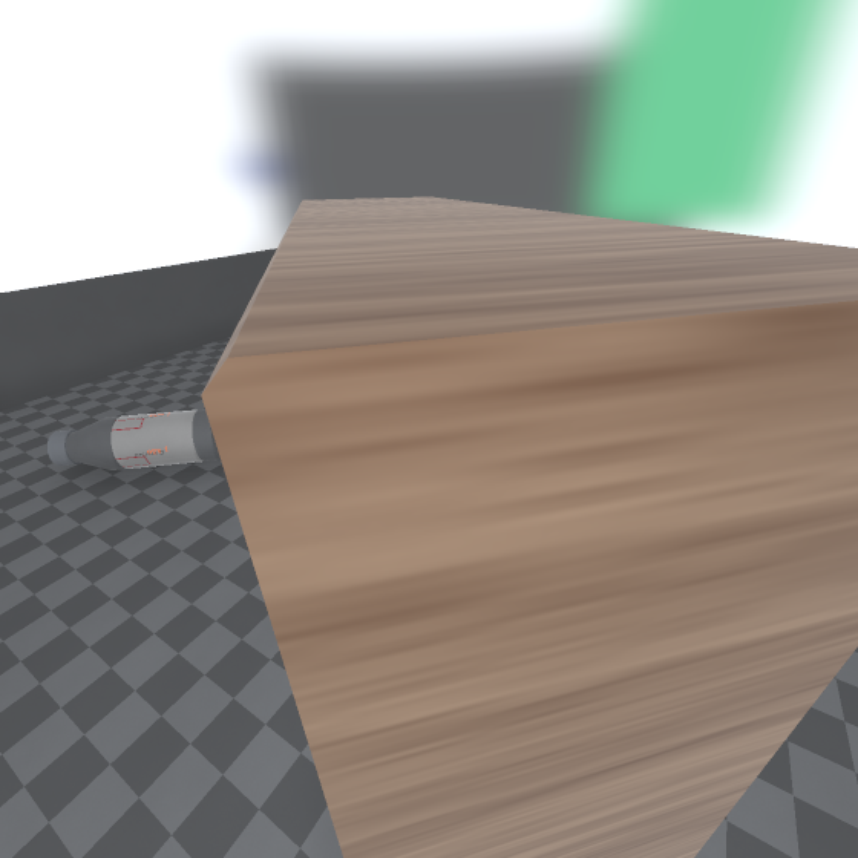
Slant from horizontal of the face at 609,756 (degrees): 90 deg
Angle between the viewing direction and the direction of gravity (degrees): 60 deg
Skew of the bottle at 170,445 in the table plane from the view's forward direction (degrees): 81 deg
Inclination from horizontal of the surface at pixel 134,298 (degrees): 90 deg
